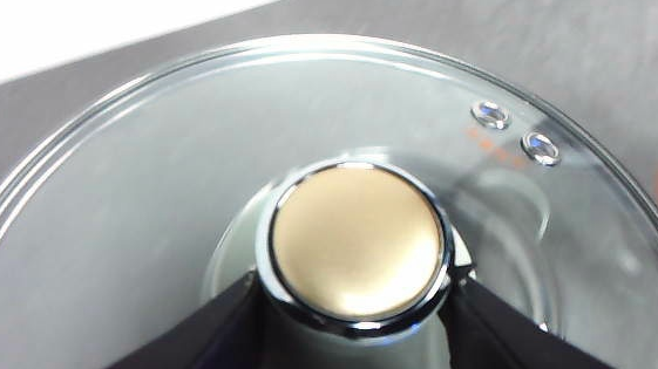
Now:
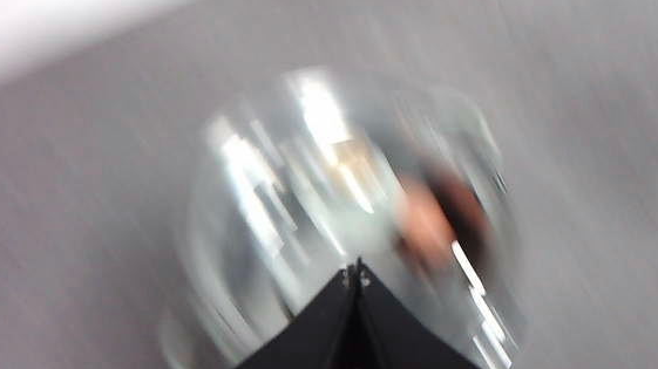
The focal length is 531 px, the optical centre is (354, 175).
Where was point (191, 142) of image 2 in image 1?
hidden
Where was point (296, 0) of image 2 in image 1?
[346, 20]
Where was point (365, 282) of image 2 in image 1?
on the gripper
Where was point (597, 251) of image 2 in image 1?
hidden
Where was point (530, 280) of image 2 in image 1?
hidden
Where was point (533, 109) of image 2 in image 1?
hidden
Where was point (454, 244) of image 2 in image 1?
hidden
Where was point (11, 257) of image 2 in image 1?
hidden
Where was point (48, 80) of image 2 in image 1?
[89, 81]
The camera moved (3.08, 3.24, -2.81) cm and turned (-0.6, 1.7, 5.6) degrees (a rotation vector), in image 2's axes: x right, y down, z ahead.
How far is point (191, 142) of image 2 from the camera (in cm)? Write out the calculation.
Same point in image 1: hidden, so can't triangulate
Estimated depth ≈ 64.2 cm
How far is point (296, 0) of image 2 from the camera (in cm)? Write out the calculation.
Same point in image 1: (346, 20)
Lens distortion: small
Without the rotation = (346, 20) rotated by (0.6, -1.7, -5.6) degrees = (315, 16)
Parallax in x = 315 − 296 = 19 px
Pixels from centre = 315 − 354 = -39 px
Depth = (focal length × move right − pixels from centre × move ahead) ÷ parallax = (531 × 3.08 − (-39) × (-2.81)) ÷ 19 = (1635.48 − 109.59) ÷ 19 = 1525.89 ÷ 19 = 80.3 cm
